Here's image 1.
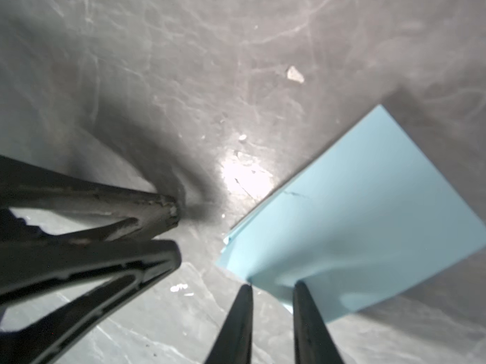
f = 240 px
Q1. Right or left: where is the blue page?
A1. right

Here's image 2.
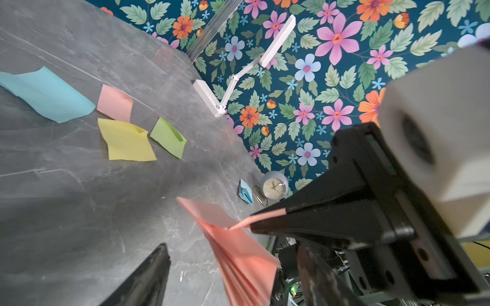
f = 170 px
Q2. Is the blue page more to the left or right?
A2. left

